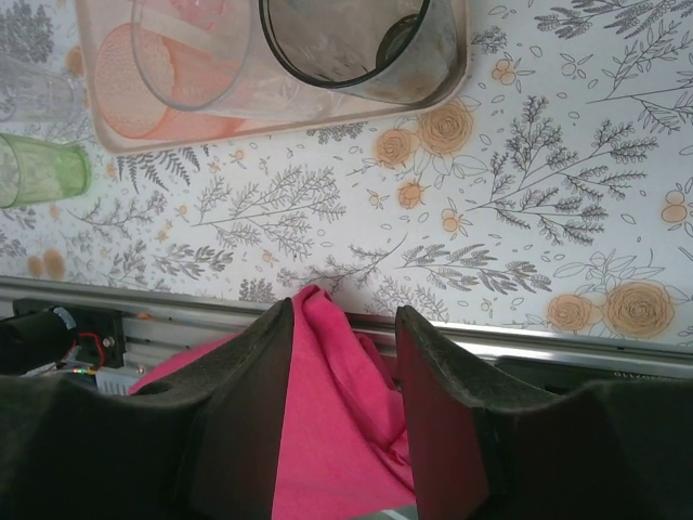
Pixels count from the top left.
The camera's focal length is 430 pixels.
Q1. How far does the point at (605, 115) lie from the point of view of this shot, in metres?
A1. 0.270 metres.

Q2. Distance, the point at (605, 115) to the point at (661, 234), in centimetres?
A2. 8.4 centimetres.

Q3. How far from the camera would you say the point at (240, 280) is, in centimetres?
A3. 41.1 centimetres.

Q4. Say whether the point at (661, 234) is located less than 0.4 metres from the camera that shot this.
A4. Yes.

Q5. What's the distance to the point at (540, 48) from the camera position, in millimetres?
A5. 278 millimetres.

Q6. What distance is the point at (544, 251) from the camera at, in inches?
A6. 11.7 inches.

